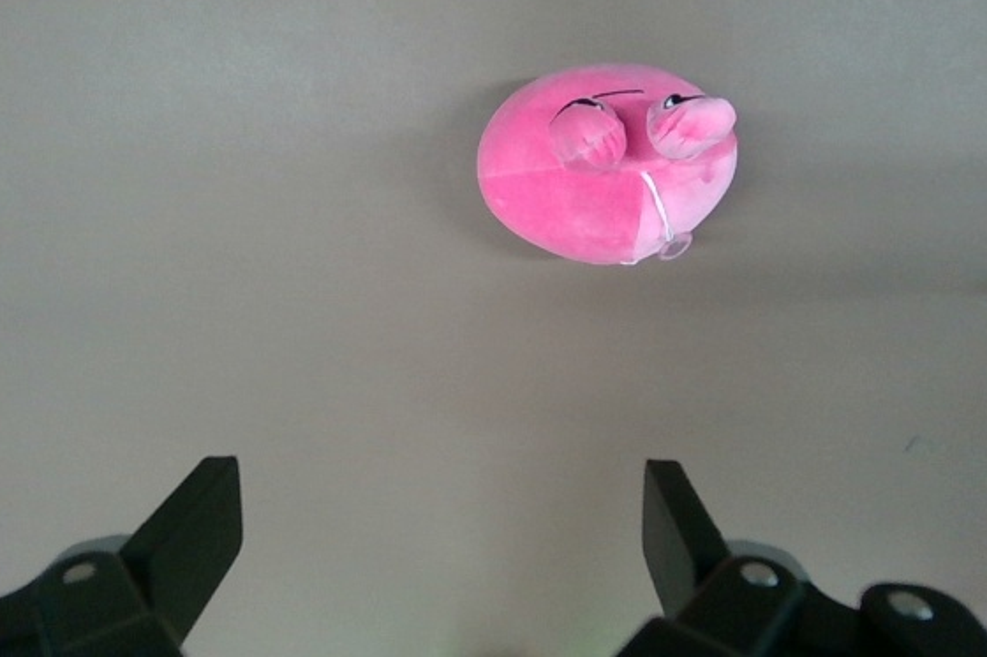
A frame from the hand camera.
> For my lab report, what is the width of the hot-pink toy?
0.178 m
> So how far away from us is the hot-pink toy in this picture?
0.395 m
